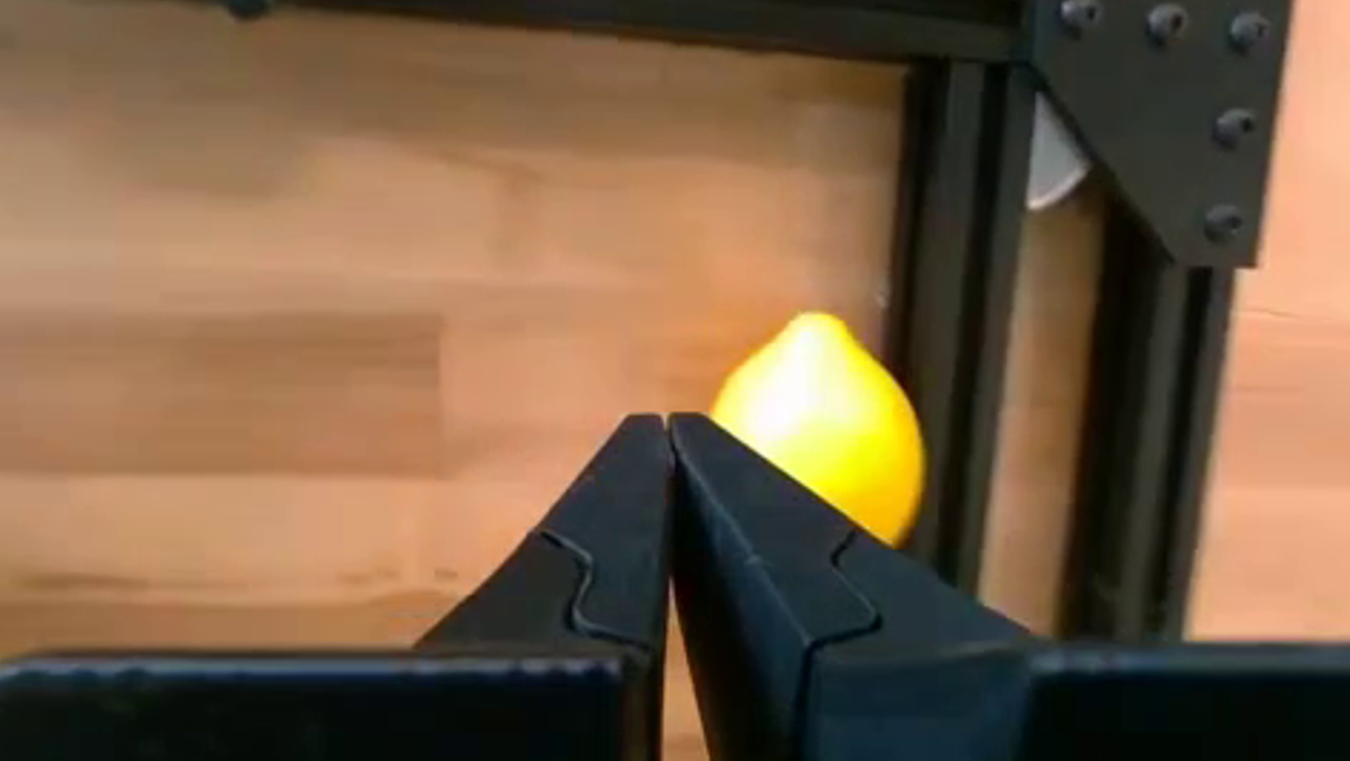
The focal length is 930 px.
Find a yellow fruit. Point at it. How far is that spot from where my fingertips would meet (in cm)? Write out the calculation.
Where the fingertips would meet: pixel (679, 445), depth ≈ 10.9 cm
Yellow fruit: pixel (810, 404), depth ≈ 17.7 cm
Ahead = object depth − fingertip depth = 17.7 − 10.9 = 6.8 cm
Right of the fingertips ≈ 3.2 cm
Down from the fingertips ≈ 0.4 cm
Total distance = √(ahead² + right² + down²) = √(6.8² + 3.2² + 0.4²) = 7.5 cm
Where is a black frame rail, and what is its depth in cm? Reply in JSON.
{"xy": [1139, 47], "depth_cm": 18.8}
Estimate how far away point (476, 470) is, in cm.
20.0
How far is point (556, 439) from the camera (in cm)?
20.2
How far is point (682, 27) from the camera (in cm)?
17.8
